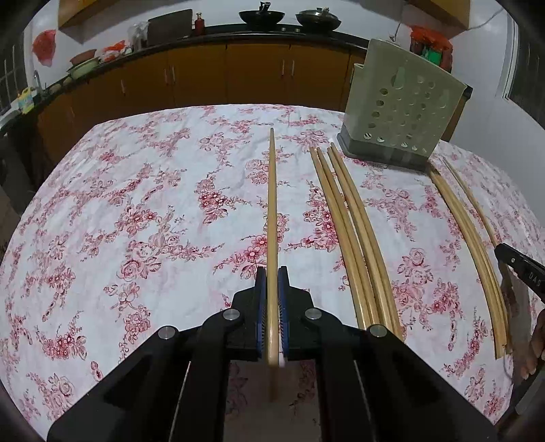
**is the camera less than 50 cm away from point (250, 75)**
No

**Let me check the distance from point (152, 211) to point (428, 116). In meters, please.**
0.306 m

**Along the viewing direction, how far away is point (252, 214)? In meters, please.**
0.165 m

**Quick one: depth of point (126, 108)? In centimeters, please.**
113.2 cm

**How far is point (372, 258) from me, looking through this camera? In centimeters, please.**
14.1 cm

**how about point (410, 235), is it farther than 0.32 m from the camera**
No

